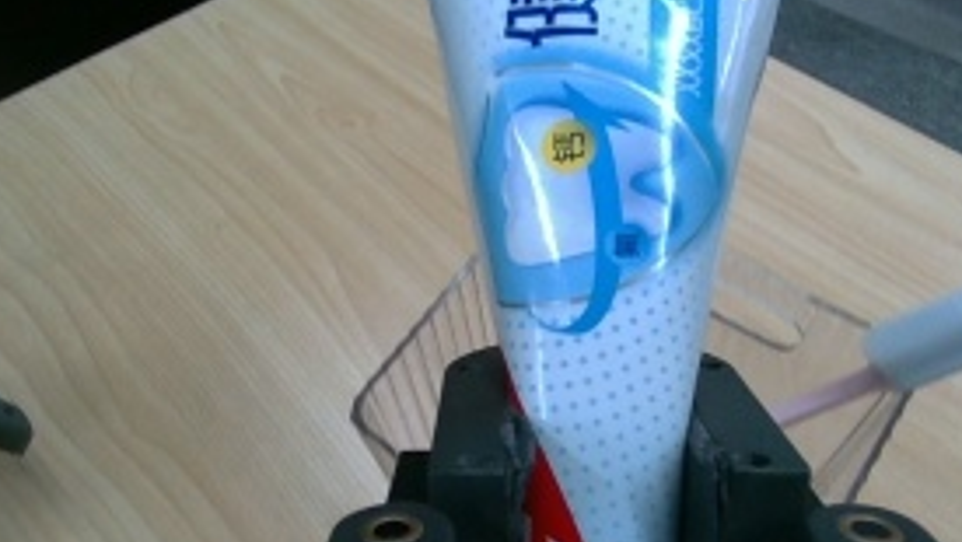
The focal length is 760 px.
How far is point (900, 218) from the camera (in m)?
0.356
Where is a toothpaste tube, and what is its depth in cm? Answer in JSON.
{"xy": [603, 36], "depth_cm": 7.7}
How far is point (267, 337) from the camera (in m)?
0.334
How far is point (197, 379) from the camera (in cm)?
32.4
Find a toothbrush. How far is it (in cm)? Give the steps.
Position in the image: (946, 337)
Endpoints: (877, 328), (902, 389)
Span in pixels = sqrt((902 - 877)**2 + (389 - 328)**2) = 66 px
Real span ~ 1.5 cm
Distance from the camera = focal length * real span / span in pixels = 760 * 1.5 / 66 = 17.3 cm
